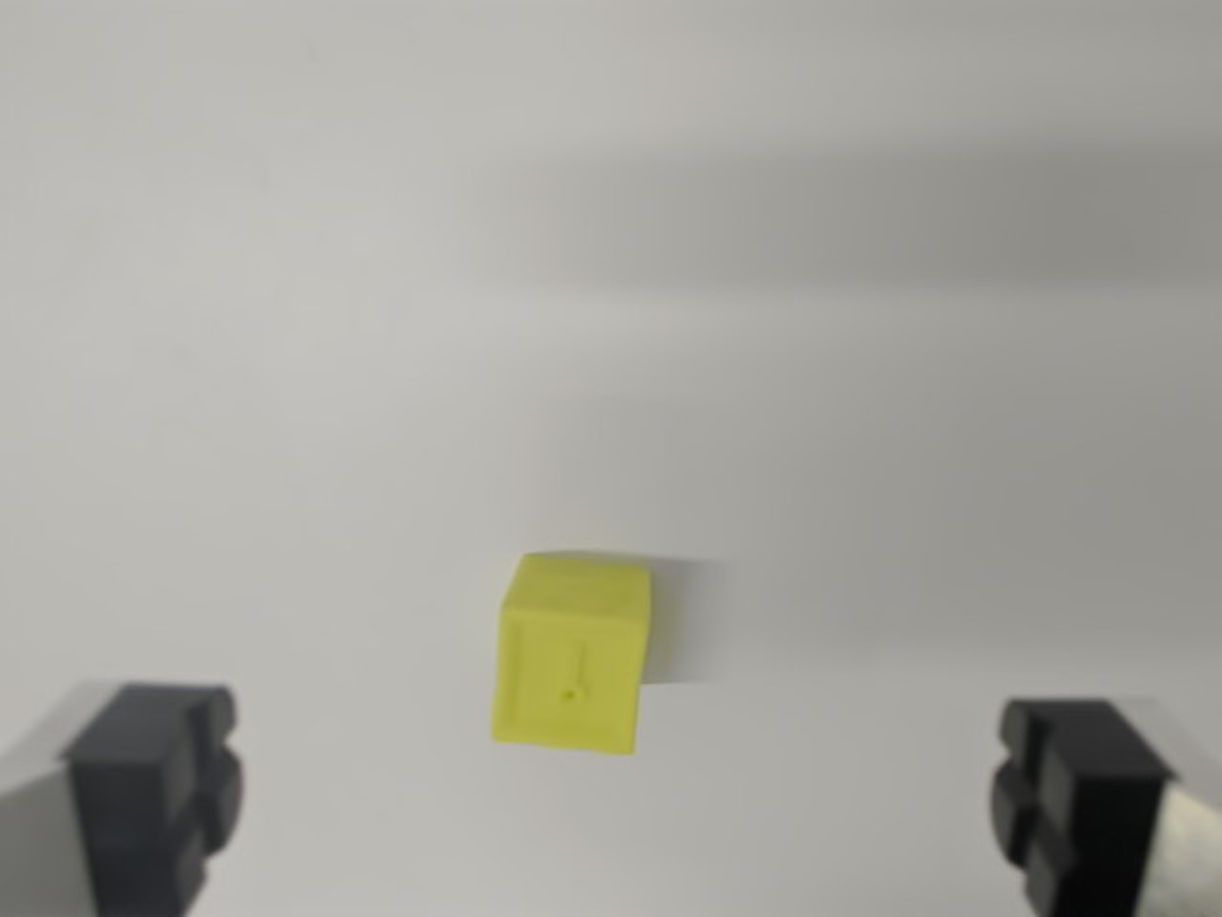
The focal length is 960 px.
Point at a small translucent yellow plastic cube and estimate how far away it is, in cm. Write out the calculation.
Position in the image: (575, 616)
Endpoints: (561, 745), (582, 561)
Size in pixels = sqrt((582 - 561)^2 + (745 - 561)^2) = 185 px
Physical size: about 7.1 cm
Distance from the camera = focal length * physical size / size in pixels = 960 * 7.1 / 185 = 36.8 cm
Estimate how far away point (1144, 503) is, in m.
0.382
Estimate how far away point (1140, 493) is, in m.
0.381
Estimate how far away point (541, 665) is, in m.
0.356
